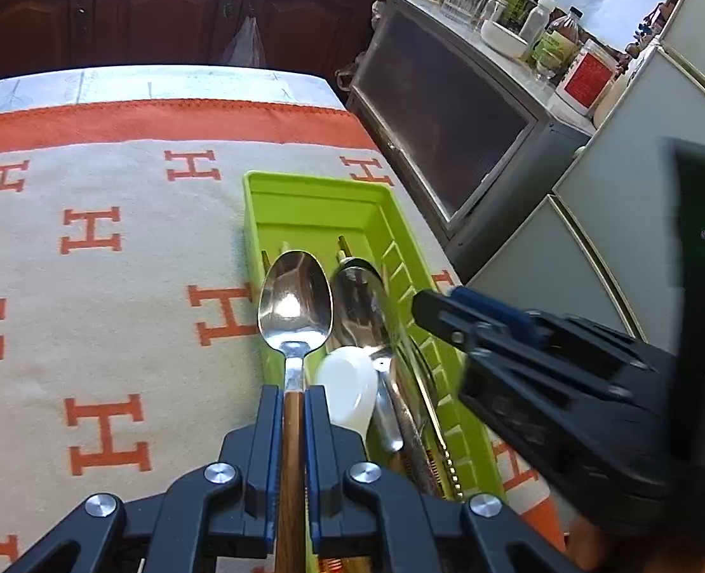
the depth at the surface at (65,302)? Tell me briefly.
19.5 cm, roughly.
Given the surface at (414,191) and the surface at (532,174), return the one farther from the camera. Tell me briefly.
I think the surface at (414,191).
How far do you reckon the surface at (532,174) is from the surface at (65,302)? Tell me briefly.
Roughly 69.7 cm.
